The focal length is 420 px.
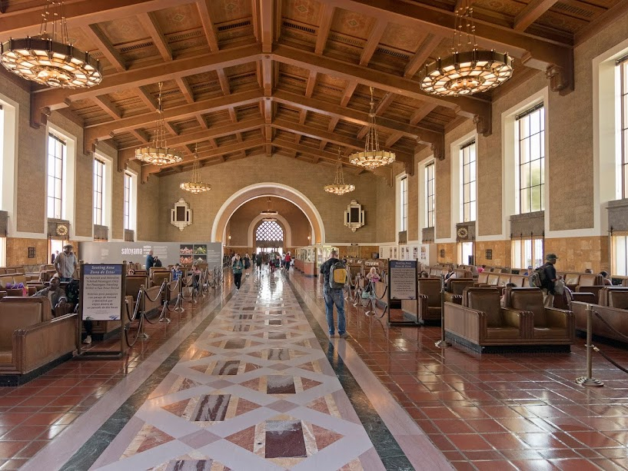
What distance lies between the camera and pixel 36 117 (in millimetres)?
13255

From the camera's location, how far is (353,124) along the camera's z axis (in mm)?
20021

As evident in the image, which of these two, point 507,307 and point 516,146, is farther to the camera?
point 516,146

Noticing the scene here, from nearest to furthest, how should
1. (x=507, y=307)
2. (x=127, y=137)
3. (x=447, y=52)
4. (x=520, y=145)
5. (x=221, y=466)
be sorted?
(x=221, y=466), (x=507, y=307), (x=447, y=52), (x=520, y=145), (x=127, y=137)

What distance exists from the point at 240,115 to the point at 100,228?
848cm

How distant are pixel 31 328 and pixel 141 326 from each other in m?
2.24

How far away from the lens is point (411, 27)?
10.1 meters

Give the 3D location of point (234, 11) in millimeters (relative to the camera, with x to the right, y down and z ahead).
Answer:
(-2119, -5926, 11089)

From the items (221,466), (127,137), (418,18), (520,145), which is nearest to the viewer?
(221,466)

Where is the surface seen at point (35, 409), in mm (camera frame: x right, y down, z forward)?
(-2459, 1535, 3680)

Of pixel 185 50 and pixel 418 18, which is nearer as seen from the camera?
pixel 418 18

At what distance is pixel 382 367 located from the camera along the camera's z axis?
5.13 meters

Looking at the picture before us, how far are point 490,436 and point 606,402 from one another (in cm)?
157

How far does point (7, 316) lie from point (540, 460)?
533 centimetres

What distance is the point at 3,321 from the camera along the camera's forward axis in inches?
184

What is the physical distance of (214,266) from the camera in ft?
54.3

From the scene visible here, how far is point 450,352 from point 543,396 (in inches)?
72.5

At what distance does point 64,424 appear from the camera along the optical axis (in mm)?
3357

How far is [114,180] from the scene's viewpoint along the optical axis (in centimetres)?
2057

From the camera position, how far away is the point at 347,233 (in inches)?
1088

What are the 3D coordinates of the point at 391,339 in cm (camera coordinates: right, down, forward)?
(125, 168, 677)

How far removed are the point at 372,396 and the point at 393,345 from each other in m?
2.38

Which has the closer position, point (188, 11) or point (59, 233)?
point (188, 11)
